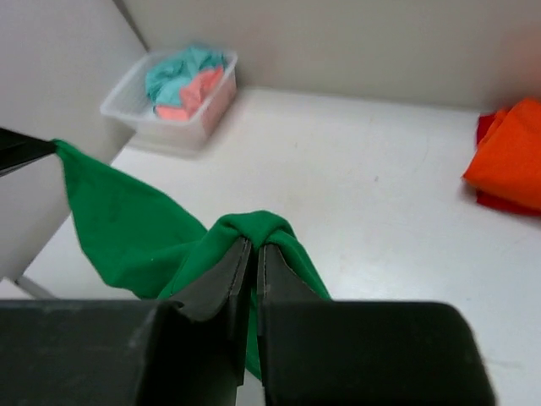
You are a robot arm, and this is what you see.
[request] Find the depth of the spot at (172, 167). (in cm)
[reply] I'd say 83.4 cm.
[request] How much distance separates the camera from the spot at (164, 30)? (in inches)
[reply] 34.6 in or so.
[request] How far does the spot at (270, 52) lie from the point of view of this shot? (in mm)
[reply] I'd say 783 mm.
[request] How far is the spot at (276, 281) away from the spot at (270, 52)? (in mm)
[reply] It comes to 792 mm.
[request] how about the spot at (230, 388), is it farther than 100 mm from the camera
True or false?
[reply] false
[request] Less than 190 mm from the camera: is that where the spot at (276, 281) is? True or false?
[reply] true
